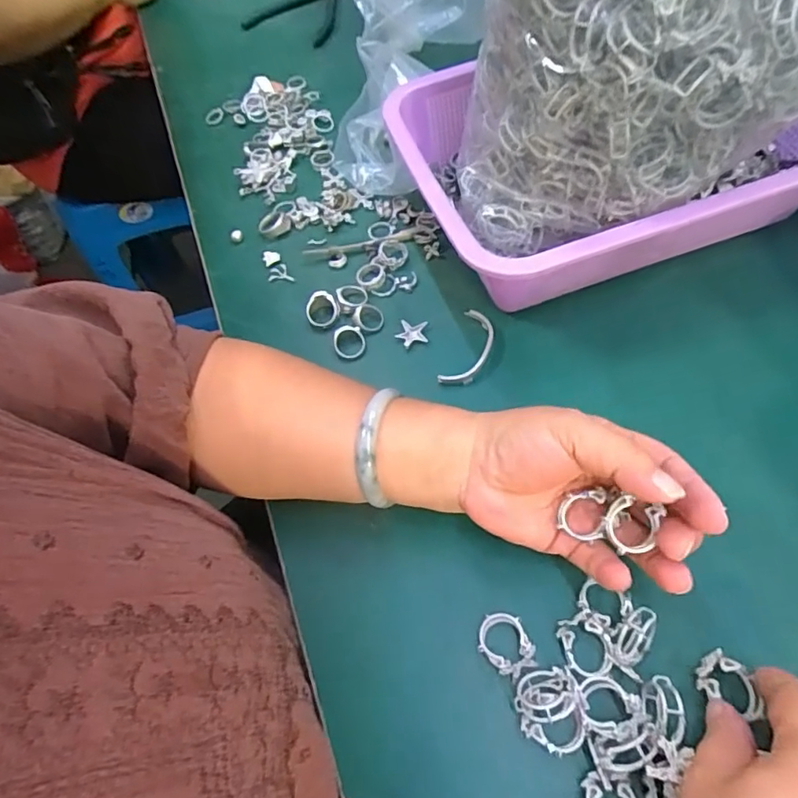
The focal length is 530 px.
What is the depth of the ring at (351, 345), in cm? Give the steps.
Edge pixels: (350, 325), (350, 360)
Physical span ≈ 2.6 cm
Apparent span = 360 - 325 = 35 px
Depth = focal length × physical span / apparent span = 530 × 2.6 / 35 = 39.4 cm
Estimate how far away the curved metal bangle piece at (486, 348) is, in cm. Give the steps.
Edge pixels: (482, 313), (450, 385)
Physical span ≈ 5.6 cm
Apparent span = √((482 - 450)² + (385 - 313)²) = 79 px
Depth = focal length × physical span / apparent span = 530 × 5.6 / 79 = 37.6 cm
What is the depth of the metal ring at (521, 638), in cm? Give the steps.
Edge pixels: (486, 615), (522, 671)
Physical span ≈ 3.5 cm
Apparent span = √((522 - 486)² + (671 - 615)²) = 67 px
Depth = focal length × physical span / apparent span = 530 × 3.5 / 67 = 27.7 cm
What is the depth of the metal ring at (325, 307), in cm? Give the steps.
Edge pixels: (322, 290), (322, 329)
Physical span ≈ 3.0 cm
Apparent span = 329 - 290 = 39 px
Depth = focal length × physical span / apparent span = 530 × 3.0 / 39 = 40.8 cm
